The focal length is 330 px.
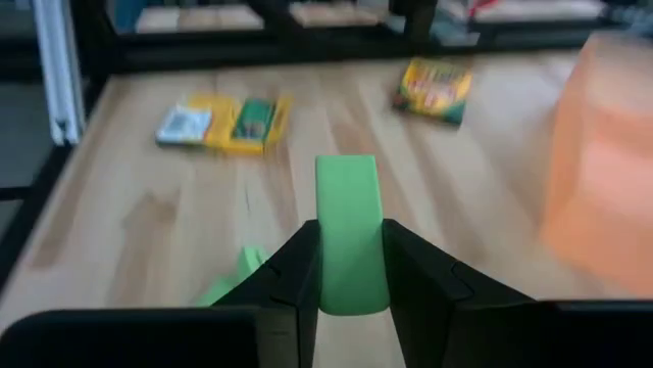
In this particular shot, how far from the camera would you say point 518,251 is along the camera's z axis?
0.237m

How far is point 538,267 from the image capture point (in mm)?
229

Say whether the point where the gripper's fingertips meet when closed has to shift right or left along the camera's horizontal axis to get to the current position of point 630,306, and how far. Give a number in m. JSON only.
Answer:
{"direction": "right", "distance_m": 0.023}

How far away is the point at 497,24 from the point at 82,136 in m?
0.517

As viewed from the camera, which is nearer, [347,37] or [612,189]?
[612,189]

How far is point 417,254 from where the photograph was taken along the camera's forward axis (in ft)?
0.260

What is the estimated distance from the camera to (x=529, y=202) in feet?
0.881

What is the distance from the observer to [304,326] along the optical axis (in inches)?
2.66

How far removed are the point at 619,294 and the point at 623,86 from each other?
0.249 metres

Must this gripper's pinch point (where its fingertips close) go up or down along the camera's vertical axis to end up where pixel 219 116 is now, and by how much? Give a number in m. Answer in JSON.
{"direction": "up", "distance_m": 0.079}

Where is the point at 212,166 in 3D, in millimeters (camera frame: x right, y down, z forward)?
(-95, -12, 282)

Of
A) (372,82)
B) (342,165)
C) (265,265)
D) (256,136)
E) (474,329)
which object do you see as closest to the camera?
(474,329)

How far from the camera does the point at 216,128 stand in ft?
0.985

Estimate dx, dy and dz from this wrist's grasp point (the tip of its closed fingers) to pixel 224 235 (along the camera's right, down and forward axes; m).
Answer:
(-0.081, 0.021, 0.128)

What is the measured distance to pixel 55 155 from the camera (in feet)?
0.929

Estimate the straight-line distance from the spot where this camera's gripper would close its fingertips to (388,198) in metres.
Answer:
0.162

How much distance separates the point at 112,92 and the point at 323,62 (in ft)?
0.772

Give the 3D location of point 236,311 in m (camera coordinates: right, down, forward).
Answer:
(-0.009, 0.014, 0.035)

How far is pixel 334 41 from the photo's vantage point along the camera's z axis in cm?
39.6

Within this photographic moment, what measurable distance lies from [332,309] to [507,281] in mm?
180

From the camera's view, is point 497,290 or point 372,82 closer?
point 497,290

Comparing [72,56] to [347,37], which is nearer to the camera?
[72,56]

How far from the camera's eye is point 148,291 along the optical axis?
0.678 feet

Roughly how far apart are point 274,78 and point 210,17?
0.178m

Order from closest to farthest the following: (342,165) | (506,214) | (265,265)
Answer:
(265,265) < (342,165) < (506,214)

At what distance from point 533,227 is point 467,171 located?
0.222ft

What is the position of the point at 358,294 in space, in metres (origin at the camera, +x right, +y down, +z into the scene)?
(0.009, 0.032, 0.092)
